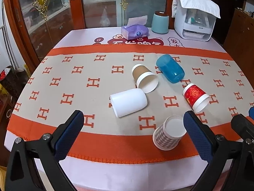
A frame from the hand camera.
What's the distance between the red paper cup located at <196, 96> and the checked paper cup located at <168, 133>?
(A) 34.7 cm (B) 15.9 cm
B
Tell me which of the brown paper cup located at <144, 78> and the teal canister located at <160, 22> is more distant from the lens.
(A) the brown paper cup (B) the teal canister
B
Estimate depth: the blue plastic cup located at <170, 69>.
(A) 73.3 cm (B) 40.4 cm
B
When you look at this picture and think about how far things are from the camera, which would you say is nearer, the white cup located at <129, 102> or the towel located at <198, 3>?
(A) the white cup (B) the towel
A
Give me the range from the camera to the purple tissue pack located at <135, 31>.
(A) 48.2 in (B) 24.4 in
B
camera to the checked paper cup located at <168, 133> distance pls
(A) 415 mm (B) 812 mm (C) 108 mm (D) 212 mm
D
